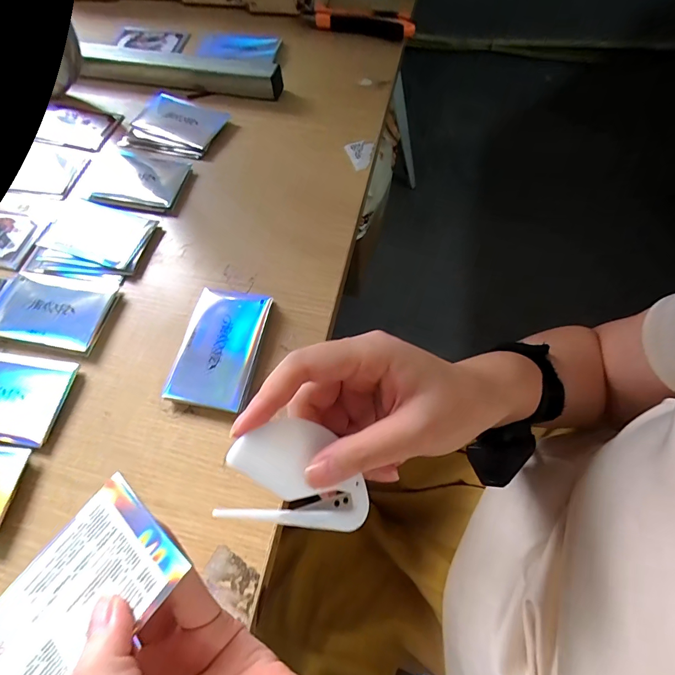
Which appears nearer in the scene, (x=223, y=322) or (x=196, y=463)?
(x=196, y=463)

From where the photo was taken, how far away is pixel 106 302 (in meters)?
0.319

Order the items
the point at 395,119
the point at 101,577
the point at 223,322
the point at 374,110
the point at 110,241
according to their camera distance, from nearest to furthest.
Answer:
the point at 101,577 → the point at 223,322 → the point at 110,241 → the point at 374,110 → the point at 395,119

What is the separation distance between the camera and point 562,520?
11.78 inches

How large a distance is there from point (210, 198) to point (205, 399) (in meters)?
0.208

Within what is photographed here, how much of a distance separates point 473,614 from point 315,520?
8.50 inches

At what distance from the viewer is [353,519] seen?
181 millimetres

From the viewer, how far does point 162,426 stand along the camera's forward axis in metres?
0.275

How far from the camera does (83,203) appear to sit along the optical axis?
0.367m

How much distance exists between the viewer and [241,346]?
0.289 m

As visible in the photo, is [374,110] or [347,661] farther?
[374,110]

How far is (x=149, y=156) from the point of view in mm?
402

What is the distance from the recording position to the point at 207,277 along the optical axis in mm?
330

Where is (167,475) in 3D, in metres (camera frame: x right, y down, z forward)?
(-0.118, 0.095, 0.261)

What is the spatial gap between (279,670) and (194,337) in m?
0.212

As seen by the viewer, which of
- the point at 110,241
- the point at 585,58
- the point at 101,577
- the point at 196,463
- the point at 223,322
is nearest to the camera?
the point at 101,577

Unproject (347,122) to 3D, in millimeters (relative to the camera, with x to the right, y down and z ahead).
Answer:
(11, -232, 407)

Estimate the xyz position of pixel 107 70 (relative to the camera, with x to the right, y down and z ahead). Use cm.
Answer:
(-27.4, -31.8, 45.0)

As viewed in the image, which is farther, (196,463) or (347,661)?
(347,661)

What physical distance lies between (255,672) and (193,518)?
10.7 centimetres

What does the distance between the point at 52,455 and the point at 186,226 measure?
8.55 inches

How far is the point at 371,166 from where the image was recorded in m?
0.375

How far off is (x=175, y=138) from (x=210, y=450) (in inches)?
13.03
